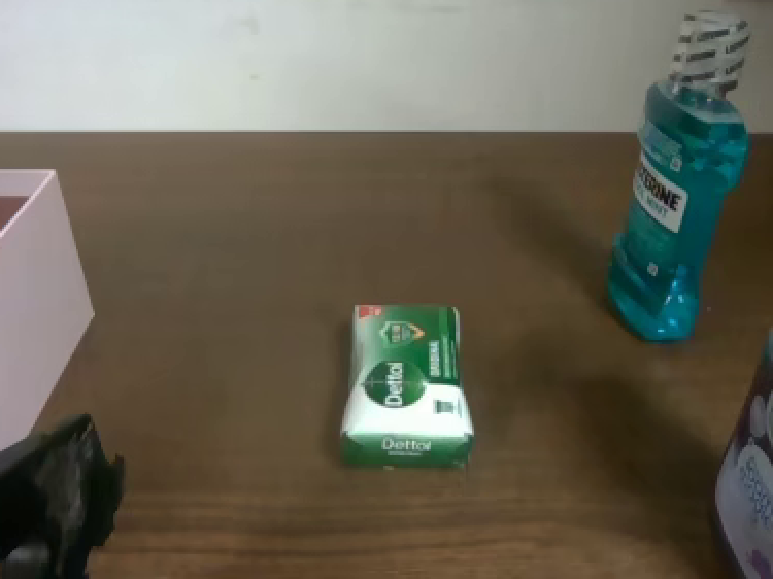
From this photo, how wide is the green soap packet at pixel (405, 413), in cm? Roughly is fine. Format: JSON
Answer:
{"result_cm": 5}
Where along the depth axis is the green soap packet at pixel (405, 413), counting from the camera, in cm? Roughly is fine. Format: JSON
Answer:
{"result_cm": 29}
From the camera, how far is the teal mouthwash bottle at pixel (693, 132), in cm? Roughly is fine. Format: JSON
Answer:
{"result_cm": 33}
